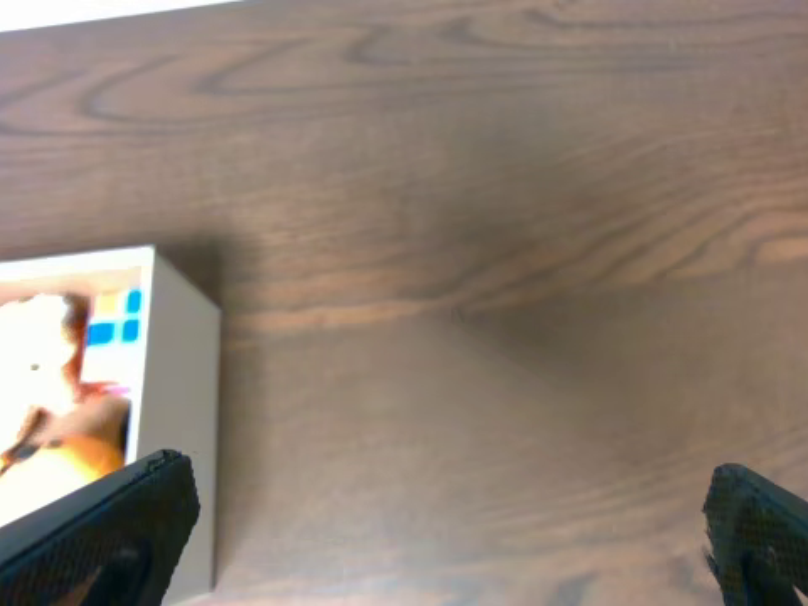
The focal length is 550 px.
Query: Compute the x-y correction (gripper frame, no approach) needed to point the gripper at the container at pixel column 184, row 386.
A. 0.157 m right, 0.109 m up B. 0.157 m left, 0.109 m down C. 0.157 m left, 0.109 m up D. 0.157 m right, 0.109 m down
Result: B. 0.157 m left, 0.109 m down
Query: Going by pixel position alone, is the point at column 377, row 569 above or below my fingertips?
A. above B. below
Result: B. below
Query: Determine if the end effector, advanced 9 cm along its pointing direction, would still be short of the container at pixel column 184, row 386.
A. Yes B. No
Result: A. Yes
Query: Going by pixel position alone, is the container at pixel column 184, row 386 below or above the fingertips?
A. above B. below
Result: A. above
